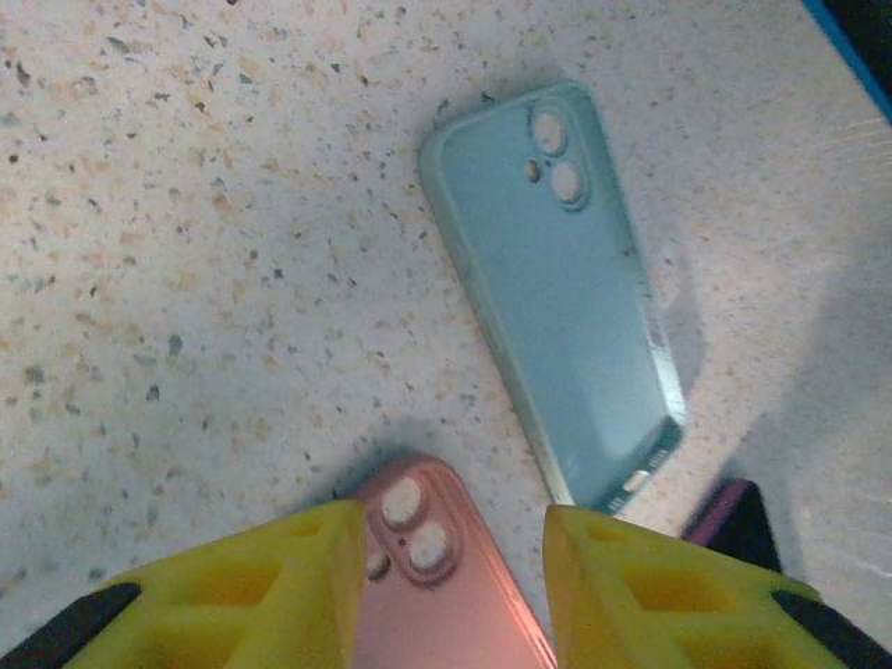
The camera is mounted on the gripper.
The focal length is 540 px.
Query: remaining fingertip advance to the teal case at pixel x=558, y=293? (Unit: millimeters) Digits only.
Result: 110
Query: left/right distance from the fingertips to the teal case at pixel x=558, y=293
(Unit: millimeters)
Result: right by 36
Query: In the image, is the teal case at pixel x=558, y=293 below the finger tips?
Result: no
